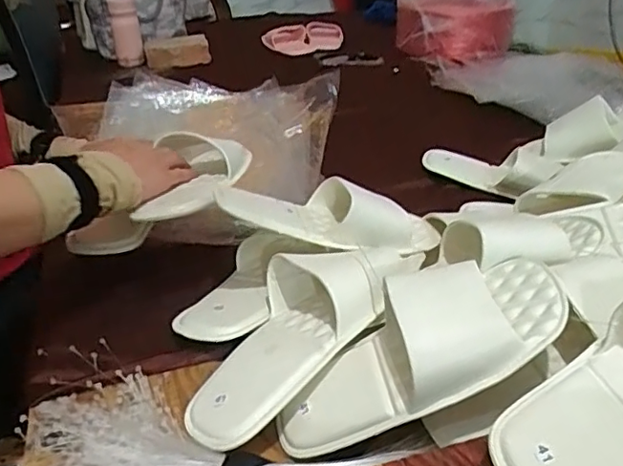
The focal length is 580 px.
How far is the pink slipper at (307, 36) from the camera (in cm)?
160.0
